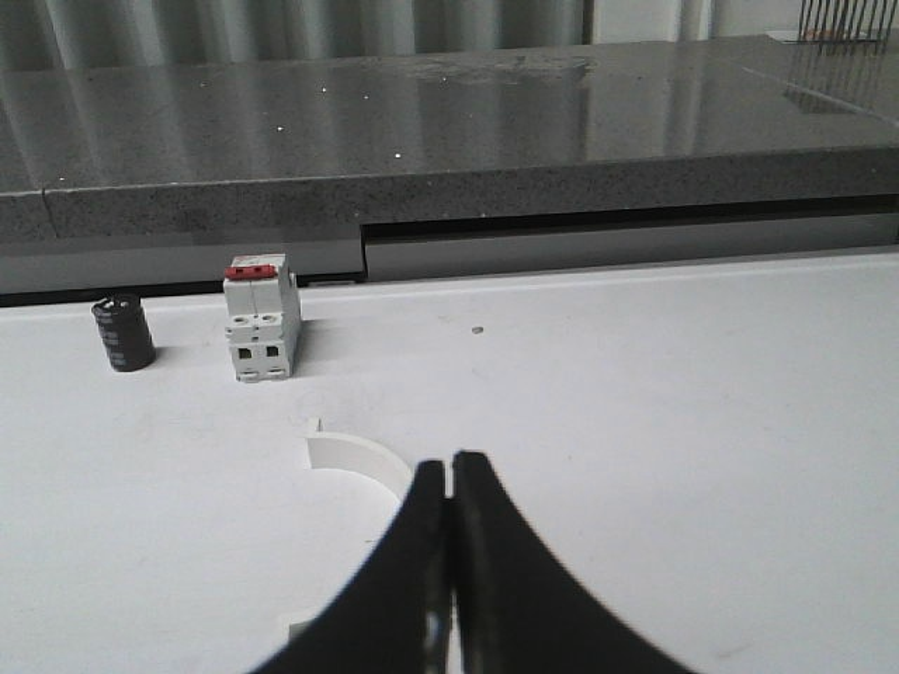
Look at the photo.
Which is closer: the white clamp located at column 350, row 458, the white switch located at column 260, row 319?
white clamp
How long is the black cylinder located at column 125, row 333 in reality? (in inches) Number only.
2.1
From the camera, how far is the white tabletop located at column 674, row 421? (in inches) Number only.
16.1
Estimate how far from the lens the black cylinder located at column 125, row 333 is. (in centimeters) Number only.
46.7
